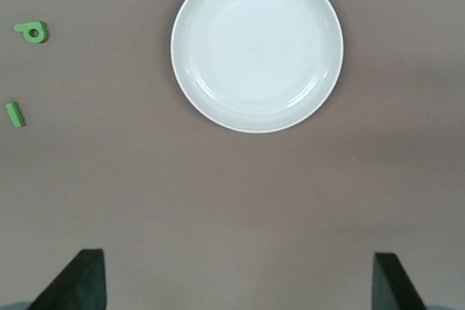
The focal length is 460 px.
Need depth of the beige plate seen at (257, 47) from the camera.
A. 107.4 cm B. 54.4 cm C. 14.0 cm D. 27.6 cm

B. 54.4 cm

Before grasping, in my camera's picture, do I need to go up or down to point straight at the beige plate?
A. down B. up

B. up

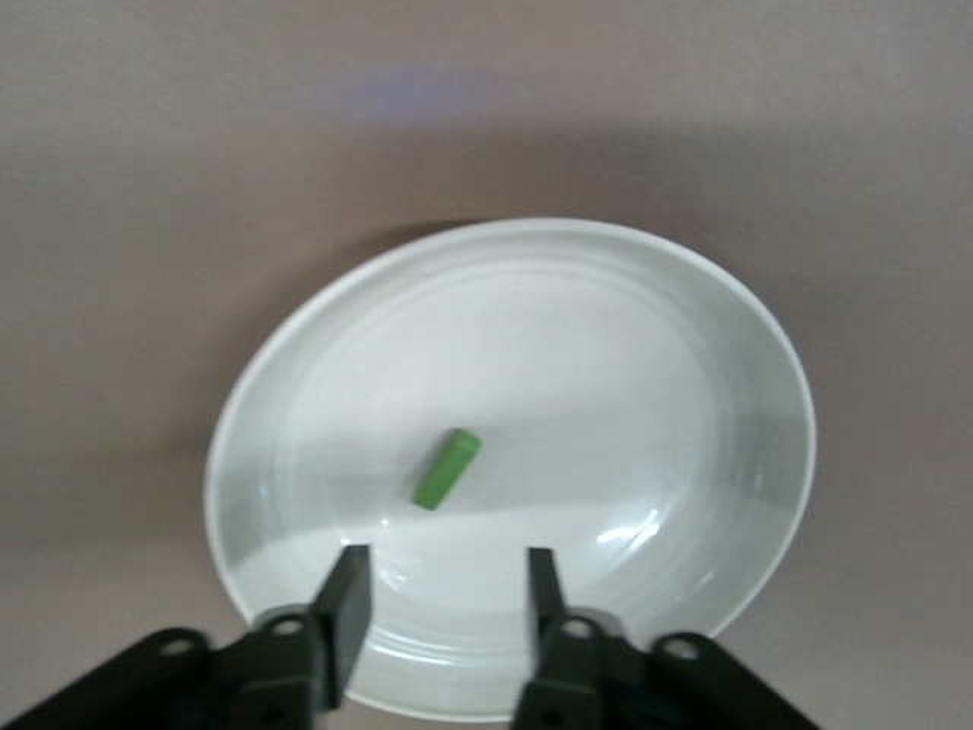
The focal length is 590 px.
Need depth of the beige plate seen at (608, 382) from the camera.
A. 5.2 cm B. 39.3 cm C. 10.1 cm D. 20.0 cm

D. 20.0 cm

Before grasping, in my camera's picture, do I need to go up or down to point straight at the beige plate?
A. down B. up

B. up

